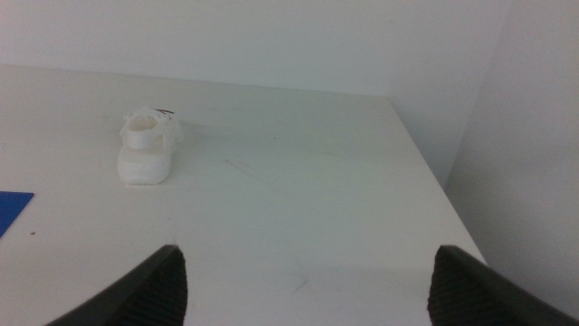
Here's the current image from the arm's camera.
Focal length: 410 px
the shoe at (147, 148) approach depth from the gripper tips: 28.9 cm
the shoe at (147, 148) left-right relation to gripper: left
